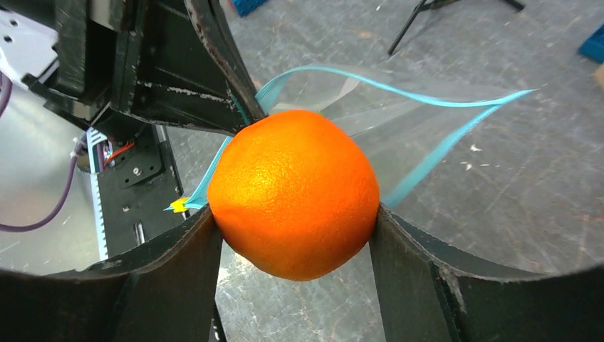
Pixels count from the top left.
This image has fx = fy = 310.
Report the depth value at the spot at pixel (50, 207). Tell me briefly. Roughly 455 mm from the viewpoint.
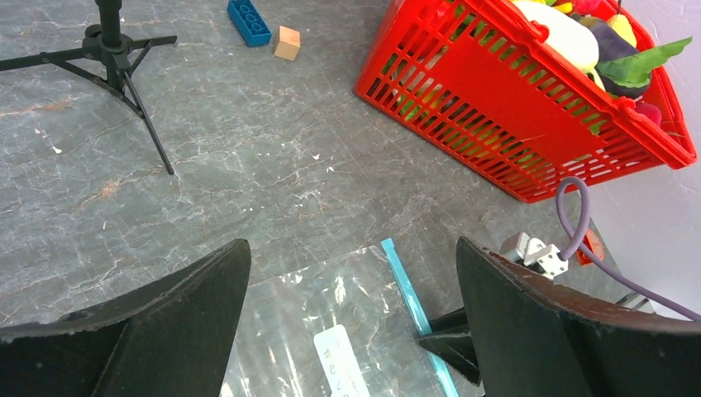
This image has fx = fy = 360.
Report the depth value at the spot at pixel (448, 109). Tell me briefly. Roughly 511 mm from the viewpoint.
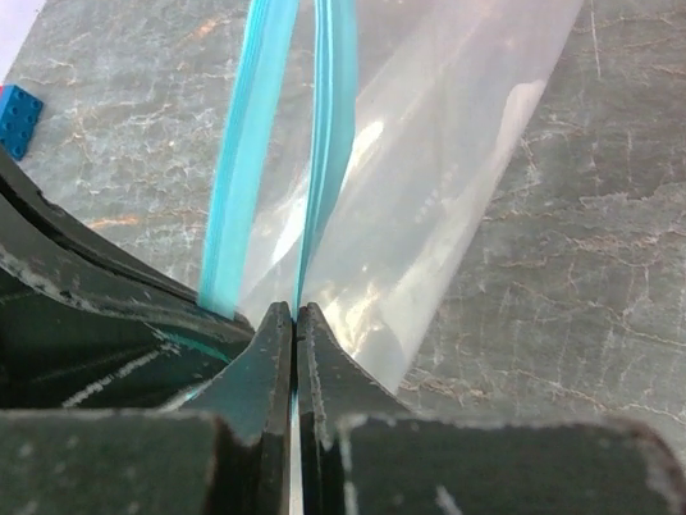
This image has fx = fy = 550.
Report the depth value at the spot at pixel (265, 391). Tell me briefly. Roughly 86 mm from the viewpoint.
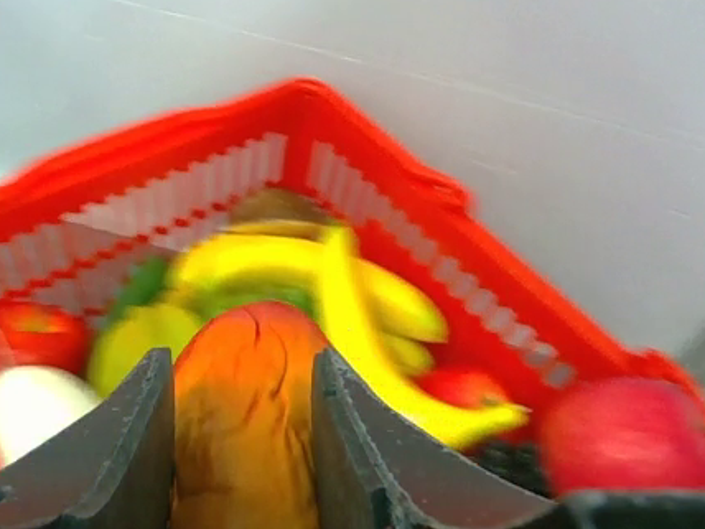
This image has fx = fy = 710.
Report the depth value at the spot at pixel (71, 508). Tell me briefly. Roughly 66 mm from the viewpoint.
